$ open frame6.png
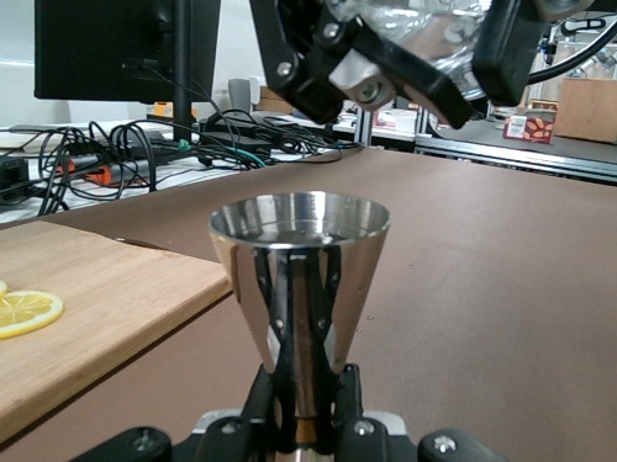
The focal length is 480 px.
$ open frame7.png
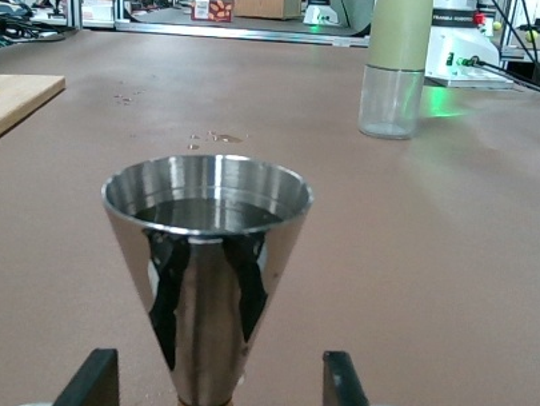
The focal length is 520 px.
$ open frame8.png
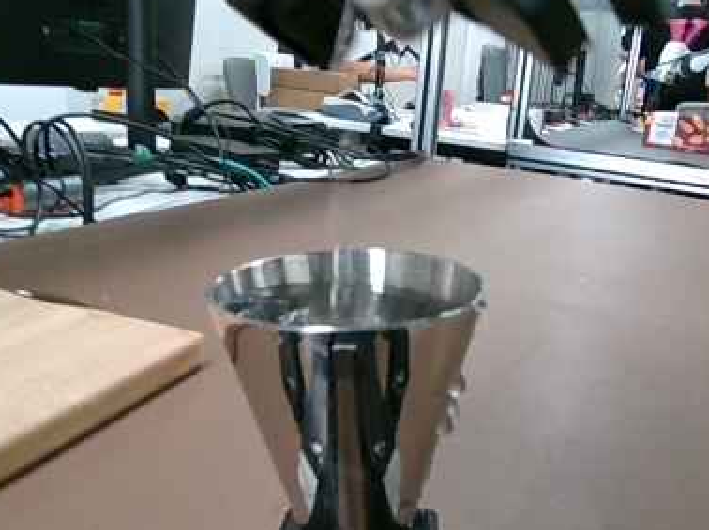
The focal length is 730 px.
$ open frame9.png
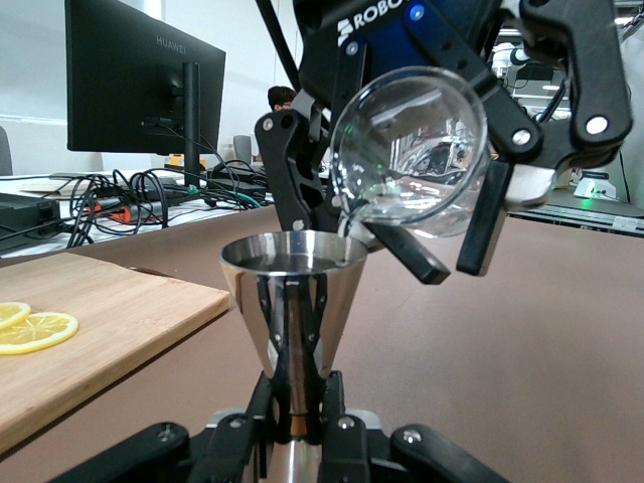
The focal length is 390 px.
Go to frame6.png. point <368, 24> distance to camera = 205 mm
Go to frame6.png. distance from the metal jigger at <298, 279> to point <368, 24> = 146 mm
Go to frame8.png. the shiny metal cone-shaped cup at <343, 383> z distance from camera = 103 mm
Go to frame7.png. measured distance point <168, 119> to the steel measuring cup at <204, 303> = 562 mm
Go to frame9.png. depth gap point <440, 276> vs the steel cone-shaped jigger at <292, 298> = 48 mm
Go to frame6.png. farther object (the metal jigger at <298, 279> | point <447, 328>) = point <447, 328>
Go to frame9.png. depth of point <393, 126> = 151 mm
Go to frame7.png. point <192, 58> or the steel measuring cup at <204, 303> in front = the steel measuring cup at <204, 303>
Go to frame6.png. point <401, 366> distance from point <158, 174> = 660 mm
